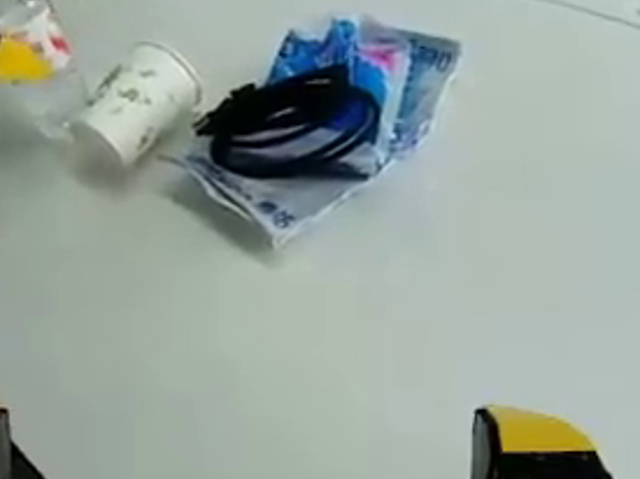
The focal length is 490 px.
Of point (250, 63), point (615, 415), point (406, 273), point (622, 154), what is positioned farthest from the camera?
point (250, 63)

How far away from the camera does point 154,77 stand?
31.0 cm

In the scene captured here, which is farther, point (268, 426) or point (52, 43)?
point (52, 43)

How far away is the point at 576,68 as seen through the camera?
35.9 cm

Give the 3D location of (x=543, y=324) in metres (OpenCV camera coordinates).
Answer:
(0.116, 0.045, 0.232)

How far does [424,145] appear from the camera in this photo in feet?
1.044

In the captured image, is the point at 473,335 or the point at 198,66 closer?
the point at 473,335

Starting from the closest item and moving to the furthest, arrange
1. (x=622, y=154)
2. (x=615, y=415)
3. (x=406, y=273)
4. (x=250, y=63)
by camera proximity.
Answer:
(x=615, y=415), (x=406, y=273), (x=622, y=154), (x=250, y=63)

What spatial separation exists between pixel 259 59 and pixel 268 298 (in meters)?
0.240

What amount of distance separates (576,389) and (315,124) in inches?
7.81

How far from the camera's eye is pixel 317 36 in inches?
14.33

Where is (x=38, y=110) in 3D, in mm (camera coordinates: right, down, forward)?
(-220, -101, 331)

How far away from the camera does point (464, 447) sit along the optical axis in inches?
7.90

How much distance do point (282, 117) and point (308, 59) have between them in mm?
110

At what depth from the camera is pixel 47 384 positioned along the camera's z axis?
231mm

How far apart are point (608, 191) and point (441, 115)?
131mm

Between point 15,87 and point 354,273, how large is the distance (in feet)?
1.405

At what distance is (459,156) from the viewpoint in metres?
0.309

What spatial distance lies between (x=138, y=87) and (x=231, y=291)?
156 millimetres

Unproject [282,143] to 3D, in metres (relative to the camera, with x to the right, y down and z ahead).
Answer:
(-0.020, -0.054, 0.271)

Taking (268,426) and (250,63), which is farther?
(250,63)

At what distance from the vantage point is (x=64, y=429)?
0.216m

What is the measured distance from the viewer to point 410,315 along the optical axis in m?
0.245
